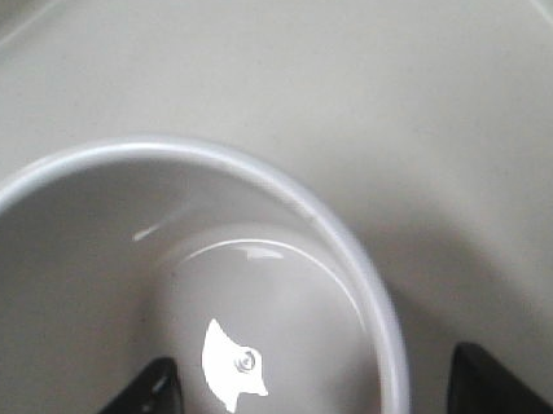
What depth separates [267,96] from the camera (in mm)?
209

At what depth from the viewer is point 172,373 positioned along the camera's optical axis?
10.8 centimetres

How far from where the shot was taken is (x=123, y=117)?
8.57 inches

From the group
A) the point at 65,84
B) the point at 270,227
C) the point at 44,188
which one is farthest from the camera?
the point at 65,84

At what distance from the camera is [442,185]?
0.194 metres

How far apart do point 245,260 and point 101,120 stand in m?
0.069

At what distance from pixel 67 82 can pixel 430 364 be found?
0.151 m

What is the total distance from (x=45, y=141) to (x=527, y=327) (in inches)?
6.54

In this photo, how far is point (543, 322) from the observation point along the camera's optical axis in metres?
0.182

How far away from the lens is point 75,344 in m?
0.175

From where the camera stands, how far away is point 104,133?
0.218 m

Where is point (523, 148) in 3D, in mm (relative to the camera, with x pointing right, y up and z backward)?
(75, 18, -190)

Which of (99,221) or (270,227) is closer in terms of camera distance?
(99,221)

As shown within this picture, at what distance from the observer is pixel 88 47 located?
0.224 metres

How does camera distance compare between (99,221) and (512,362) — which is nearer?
(99,221)

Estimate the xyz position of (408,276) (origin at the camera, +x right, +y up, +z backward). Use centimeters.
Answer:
(4.0, -2.1, -19.2)

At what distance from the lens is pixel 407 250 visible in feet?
0.633

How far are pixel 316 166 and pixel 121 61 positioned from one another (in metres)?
0.077

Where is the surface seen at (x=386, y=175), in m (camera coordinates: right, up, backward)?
(0.034, 0.010, -0.198)

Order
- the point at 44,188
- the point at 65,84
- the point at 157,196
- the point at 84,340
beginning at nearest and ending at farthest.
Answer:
the point at 44,188 → the point at 157,196 → the point at 84,340 → the point at 65,84

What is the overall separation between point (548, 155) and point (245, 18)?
0.106 meters

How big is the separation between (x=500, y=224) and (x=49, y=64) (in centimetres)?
15.9

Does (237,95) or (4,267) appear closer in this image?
(4,267)
